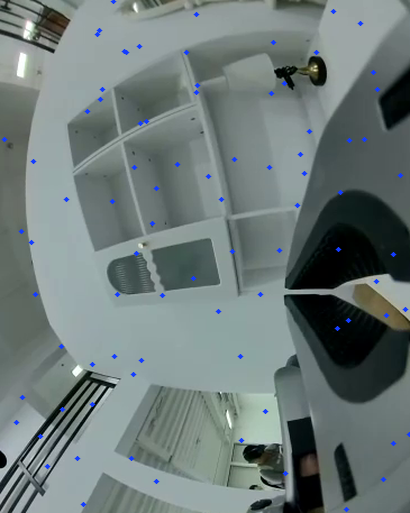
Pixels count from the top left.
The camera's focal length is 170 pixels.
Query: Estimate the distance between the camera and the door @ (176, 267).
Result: Roughly 26.3 in
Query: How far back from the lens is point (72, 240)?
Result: Roughly 43.8 in
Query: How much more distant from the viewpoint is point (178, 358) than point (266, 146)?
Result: Roughly 18.7 in
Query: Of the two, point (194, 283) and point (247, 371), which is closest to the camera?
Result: Point (194, 283)
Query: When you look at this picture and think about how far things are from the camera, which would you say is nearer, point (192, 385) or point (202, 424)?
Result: Point (192, 385)
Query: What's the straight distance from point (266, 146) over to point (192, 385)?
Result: Roughly 71.8 in
